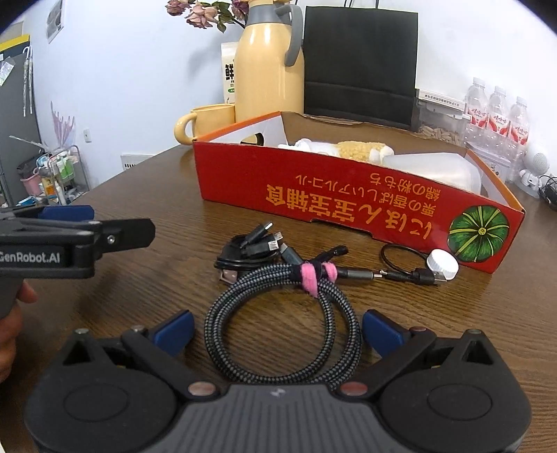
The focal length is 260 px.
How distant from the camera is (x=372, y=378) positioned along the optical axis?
0.061m

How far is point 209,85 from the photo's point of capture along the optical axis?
2.273 feet

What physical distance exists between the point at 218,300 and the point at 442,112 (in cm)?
51.6

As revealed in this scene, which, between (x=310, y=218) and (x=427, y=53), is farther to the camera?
(x=427, y=53)

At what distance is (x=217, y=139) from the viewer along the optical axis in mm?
271

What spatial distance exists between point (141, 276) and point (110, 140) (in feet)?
4.250

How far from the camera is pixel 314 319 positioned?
15.9cm

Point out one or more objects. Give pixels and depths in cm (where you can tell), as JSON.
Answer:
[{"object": "coiled cable", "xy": [279, 314]}, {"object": "cardboard box", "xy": [351, 205], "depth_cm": 21.3}]

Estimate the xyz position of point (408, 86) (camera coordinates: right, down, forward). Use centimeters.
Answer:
(25.9, -33.1, 39.5)

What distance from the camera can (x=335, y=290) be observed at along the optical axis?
0.524 feet

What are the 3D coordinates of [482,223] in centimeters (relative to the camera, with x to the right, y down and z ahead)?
(16.8, -2.3, 16.4)

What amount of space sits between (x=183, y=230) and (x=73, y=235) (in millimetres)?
145

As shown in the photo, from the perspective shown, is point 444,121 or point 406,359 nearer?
point 406,359

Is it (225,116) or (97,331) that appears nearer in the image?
(97,331)

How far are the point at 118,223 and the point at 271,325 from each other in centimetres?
11.0

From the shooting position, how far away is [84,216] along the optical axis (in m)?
0.188

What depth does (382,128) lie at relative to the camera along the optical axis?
348mm

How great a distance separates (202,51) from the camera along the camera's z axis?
2.046 feet
